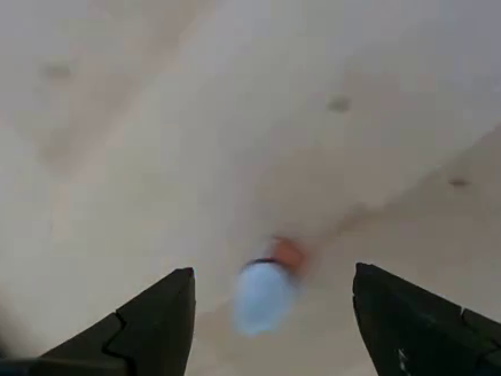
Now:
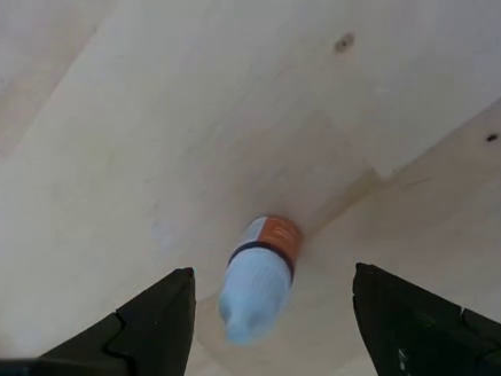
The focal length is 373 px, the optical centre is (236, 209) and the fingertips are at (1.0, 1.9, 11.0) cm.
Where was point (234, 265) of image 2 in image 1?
[244, 277]
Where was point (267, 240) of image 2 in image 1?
[274, 255]
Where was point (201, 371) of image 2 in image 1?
[209, 371]
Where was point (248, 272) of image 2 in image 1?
[256, 283]
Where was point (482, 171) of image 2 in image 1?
[454, 210]
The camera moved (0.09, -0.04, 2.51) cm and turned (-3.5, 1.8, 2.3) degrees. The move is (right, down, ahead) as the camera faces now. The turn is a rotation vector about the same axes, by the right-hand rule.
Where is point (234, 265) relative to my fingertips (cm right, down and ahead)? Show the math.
Match in image 1: (244, 277)
Lens distortion: small, but the shift is too small to rely on once the turn is undone
Depth: about 9.8 cm
Right of the camera = (x - centre x) * depth / focal length = (234 - 236) * 9.8 / 373 = -0.1 cm
Down from the camera = (y - centre y) * depth / focal length = (265 - 209) * 9.8 / 373 = 1.5 cm
From the fingertips = (right, down, depth) - fingertips = (-0.1, 1.5, 9.8) - (1.0, 1.9, 11.0) = (-1.1, -0.4, -1.2) cm
Between the fingers? yes
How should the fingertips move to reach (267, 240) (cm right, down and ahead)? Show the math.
Match in image 1: (274, 255)
Lens distortion: small
Without the rotation = (274, 255) rotated by (3.5, -1.8, -2.3) degrees = (263, 231)
Disparity in y = 231 - 240 = -9 px, too small to triangulate
Depth: about 10.5 cm
Right of the camera = (x - centre x) * depth / focal length = (267 - 236) * 10.5 / 373 = 0.9 cm
Down from the camera = (y - centre y) * depth / focal length = (240 - 209) * 10.5 / 373 = 0.9 cm
From the fingertips = (right, down, depth) - fingertips = (0.9, 0.9, 10.5) - (1.0, 1.9, 11.0) = (-0.1, -1.0, -0.5) cm
Between the fingers? maybe
